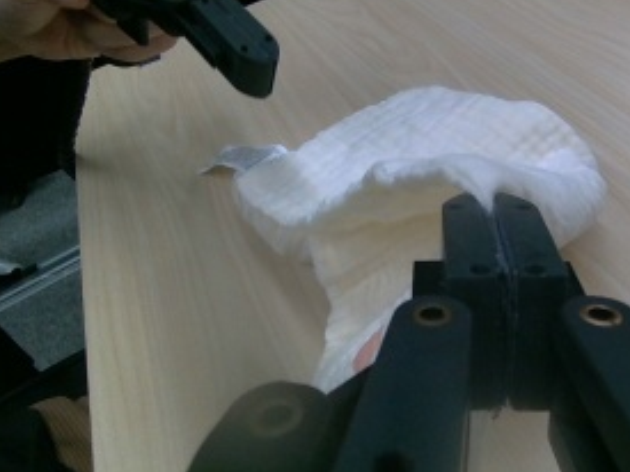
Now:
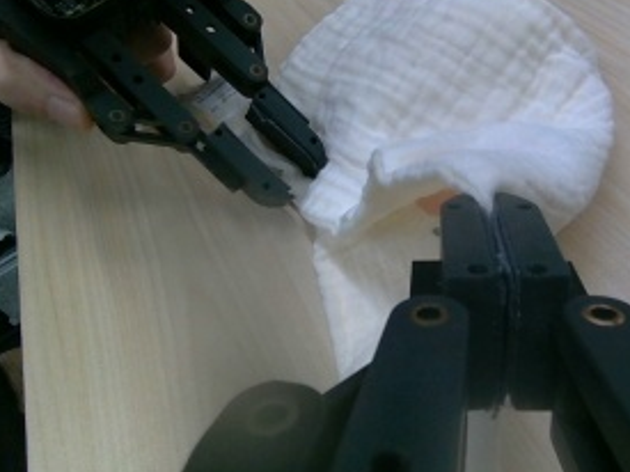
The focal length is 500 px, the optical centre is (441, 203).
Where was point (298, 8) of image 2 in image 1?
[342, 97]
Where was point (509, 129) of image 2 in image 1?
hidden
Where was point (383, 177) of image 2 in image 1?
moved
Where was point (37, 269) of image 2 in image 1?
[103, 332]
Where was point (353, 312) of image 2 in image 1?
hidden
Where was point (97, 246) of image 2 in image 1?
[158, 314]
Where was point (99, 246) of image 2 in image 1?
[160, 314]
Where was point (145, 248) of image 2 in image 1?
[203, 320]
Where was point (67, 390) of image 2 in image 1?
[133, 452]
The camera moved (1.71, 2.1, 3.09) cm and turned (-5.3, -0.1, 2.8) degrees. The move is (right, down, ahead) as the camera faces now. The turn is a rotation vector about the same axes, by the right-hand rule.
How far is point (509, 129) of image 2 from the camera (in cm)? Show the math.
Same point in image 1: hidden, so can't triangulate
Depth by eye: about 19.2 cm
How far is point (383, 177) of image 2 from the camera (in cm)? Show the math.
Same point in image 1: it moved, so can't triangulate
Depth by eye: about 16.8 cm
